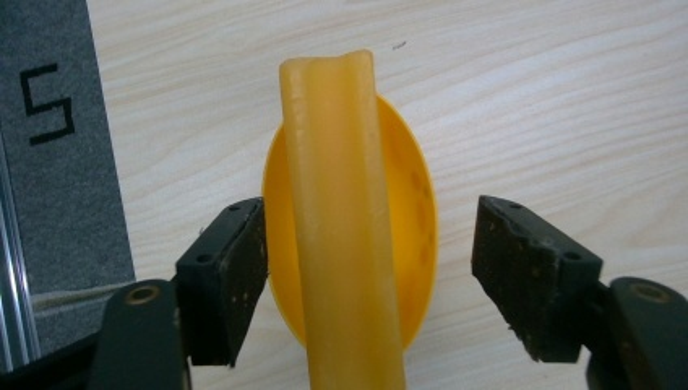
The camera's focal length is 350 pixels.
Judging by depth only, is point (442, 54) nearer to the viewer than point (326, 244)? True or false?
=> false
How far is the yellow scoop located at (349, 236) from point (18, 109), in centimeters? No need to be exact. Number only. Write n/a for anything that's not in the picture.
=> 129
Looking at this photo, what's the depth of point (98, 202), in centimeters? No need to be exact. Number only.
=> 93
